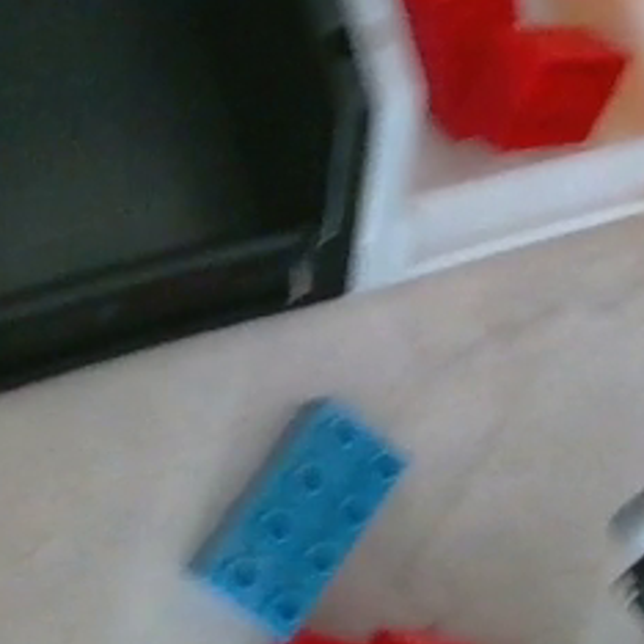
**Question:** What should the robot do to move the blue studded plastic brick near x=273, y=554 to where the black bin near x=83, y=72 is? Give the distances along the camera's left/right, up/down and forward/back.
**Answer:** 5.4 centimeters to the left / 13.5 centimeters up / 0.8 centimeters forward

**Question:** With an aperture of 6 centimeters, is the gripper too narrow for the blue studded plastic brick near x=273, y=554? Write 1 for yes and 0 for no.
**Answer:** 0

